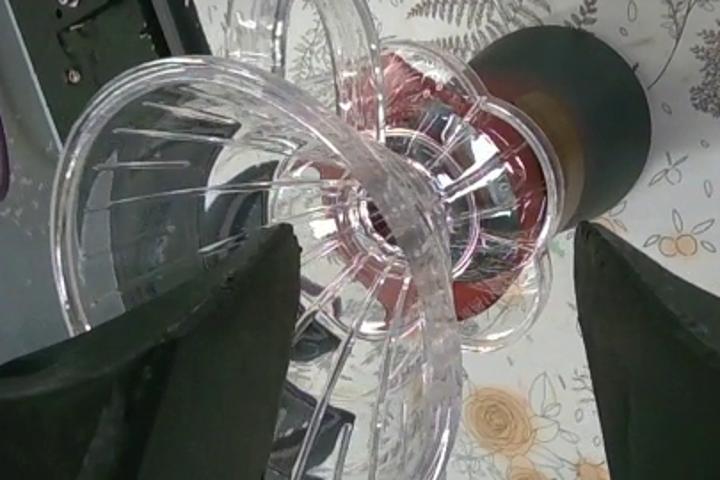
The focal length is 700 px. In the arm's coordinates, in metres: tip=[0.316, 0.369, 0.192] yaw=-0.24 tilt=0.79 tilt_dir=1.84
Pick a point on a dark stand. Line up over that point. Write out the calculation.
Dark stand: at (573, 120)
Spot straight below the gripper: (521, 180)
Offset right in the picture ~ -0.001 m
Offset up in the picture ~ 0.009 m
Picture right, in the arm's axes = (cos(yaw), sin(yaw)) = (cos(-0.24), sin(-0.24)) = (0.971, -0.238)
Picture up, in the arm's axes = (-sin(yaw), cos(yaw)) = (0.238, 0.971)
Move = offset right * picture right + offset up * picture up = -0.001 * (0.971, -0.238) + 0.009 * (0.238, 0.971) = (0.001, 0.009) m
Target = tip + move = (0.316, 0.369) + (0.001, 0.009) = (0.317, 0.378) m
Length of the move = sqrt(0.001**2 + 0.009**2) = 0.009 m
Already lined up (within 0.02 m)? 0.009 < 0.02, so yes
